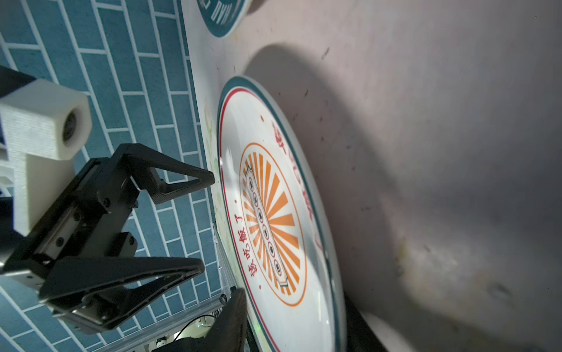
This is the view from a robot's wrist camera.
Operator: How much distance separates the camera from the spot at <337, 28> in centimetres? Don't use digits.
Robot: six centimetres
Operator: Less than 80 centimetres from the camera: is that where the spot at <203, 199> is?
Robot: yes
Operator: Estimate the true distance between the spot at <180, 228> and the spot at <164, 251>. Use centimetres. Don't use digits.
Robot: seven centimetres
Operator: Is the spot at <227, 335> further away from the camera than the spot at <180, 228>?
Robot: no
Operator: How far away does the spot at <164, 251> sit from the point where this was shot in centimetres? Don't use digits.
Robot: fifty-three centimetres
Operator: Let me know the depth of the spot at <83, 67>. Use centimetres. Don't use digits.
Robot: thirty-four centimetres
